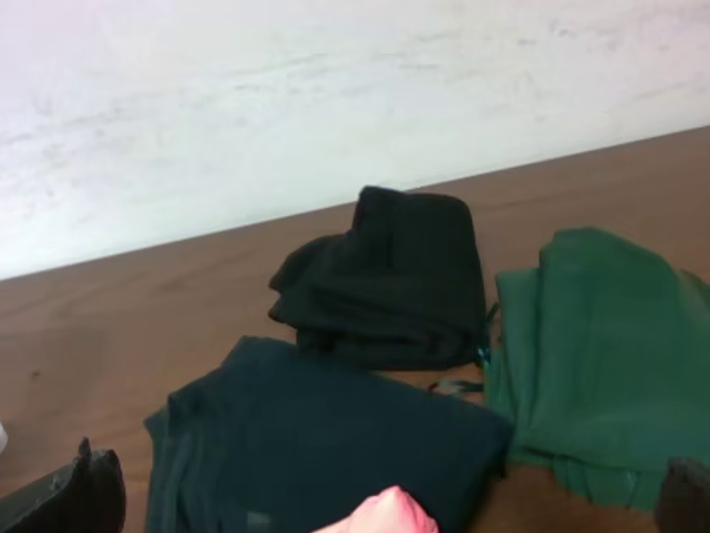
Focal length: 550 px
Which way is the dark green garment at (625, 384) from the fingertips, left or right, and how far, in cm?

11.4 cm right

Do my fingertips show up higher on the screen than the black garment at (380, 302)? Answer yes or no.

No

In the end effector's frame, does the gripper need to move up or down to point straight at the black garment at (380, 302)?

Down

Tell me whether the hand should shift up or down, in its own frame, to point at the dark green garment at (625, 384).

Down

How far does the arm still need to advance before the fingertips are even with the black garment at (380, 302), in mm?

Approx. 241 mm

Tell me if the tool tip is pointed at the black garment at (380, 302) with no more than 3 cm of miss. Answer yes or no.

No

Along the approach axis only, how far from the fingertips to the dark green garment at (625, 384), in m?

Approx. 0.151 m

